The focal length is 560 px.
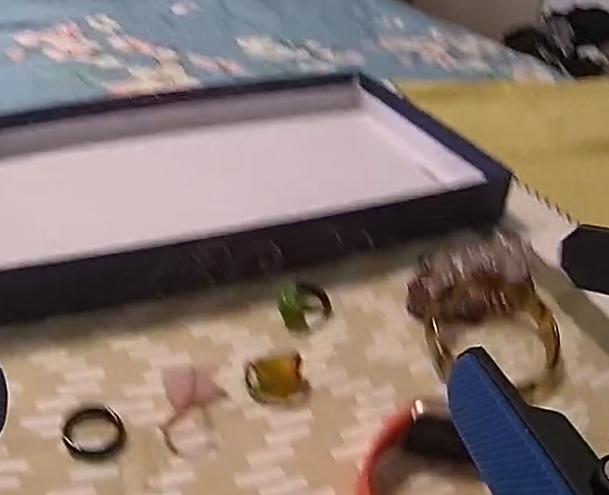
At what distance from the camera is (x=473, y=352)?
0.364 ft

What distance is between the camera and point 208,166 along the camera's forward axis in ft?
1.160

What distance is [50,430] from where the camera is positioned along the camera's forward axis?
0.593 ft

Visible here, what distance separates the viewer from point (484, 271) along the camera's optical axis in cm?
26.7

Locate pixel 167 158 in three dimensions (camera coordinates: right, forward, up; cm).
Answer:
(-9.0, 35.8, 5.8)

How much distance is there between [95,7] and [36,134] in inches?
31.88

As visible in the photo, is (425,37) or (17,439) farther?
(425,37)

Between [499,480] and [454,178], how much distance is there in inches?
11.38

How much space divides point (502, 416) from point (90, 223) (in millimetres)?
253

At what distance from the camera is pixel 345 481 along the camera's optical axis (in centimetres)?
17.9

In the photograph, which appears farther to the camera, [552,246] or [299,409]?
[552,246]

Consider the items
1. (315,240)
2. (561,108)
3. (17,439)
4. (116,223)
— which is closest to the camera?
(17,439)

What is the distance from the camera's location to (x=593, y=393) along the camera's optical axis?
21.3 cm

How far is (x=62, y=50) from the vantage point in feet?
2.275

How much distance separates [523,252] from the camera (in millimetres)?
282

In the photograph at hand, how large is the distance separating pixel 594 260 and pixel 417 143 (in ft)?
0.832

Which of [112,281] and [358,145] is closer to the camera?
[112,281]

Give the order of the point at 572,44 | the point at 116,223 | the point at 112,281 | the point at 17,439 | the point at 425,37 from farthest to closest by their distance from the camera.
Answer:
the point at 572,44, the point at 425,37, the point at 116,223, the point at 112,281, the point at 17,439

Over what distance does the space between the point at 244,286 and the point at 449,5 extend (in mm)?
2547

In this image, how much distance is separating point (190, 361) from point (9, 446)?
0.262 ft

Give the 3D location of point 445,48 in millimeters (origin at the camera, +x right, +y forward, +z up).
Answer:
(272, 975, 364)

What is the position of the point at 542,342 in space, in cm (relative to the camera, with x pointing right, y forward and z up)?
(11.1, 24.0, -4.5)

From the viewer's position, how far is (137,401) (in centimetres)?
19.9
